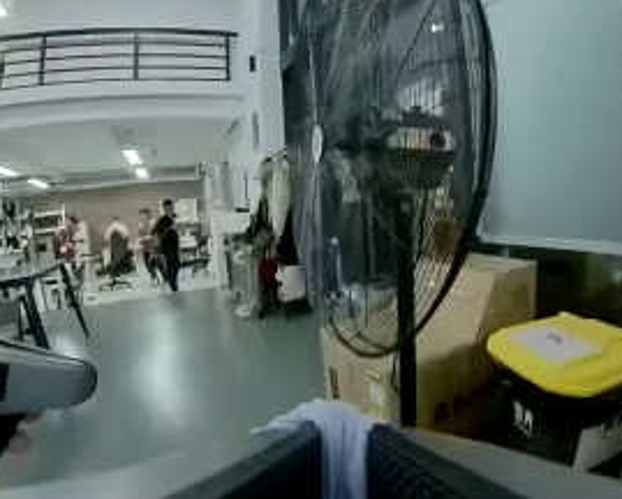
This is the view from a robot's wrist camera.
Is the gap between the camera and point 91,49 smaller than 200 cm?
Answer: no
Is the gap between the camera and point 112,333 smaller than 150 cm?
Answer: no
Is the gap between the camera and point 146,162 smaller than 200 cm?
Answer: no
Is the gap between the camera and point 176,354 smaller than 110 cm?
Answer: no
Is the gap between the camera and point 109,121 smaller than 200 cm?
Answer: no
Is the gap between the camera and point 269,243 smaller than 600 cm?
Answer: yes
